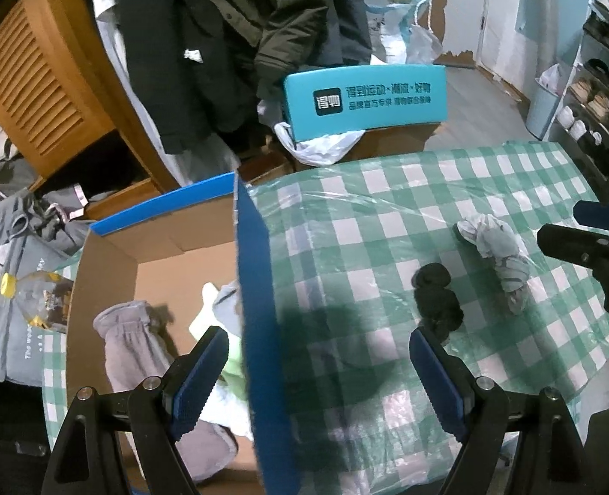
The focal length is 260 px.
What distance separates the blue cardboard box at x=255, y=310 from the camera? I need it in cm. ~19.7 cm
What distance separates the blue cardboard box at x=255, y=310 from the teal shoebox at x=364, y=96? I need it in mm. ~430 mm
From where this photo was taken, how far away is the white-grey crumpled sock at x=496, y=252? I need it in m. ~0.244 m
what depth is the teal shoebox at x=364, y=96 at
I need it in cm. ~42.5 cm
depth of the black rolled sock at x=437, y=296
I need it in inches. ~9.0 in
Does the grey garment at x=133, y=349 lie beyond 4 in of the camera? Yes
